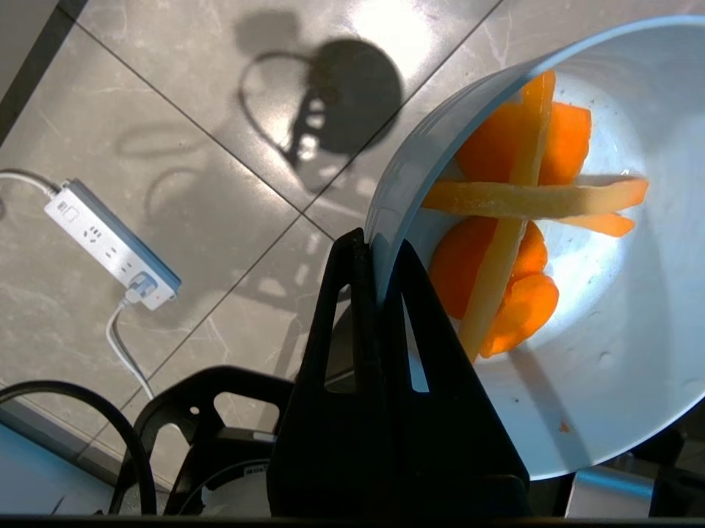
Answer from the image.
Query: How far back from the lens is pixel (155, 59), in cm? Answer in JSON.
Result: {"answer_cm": 58.9}
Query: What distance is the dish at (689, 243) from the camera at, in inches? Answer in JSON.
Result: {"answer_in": 6.6}
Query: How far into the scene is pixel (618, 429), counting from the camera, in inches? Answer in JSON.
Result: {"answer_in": 6.6}
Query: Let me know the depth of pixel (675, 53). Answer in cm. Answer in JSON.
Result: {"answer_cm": 11.8}
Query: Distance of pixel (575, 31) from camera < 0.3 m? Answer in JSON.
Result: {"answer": false}
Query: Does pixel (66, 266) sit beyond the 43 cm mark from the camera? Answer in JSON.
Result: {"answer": true}
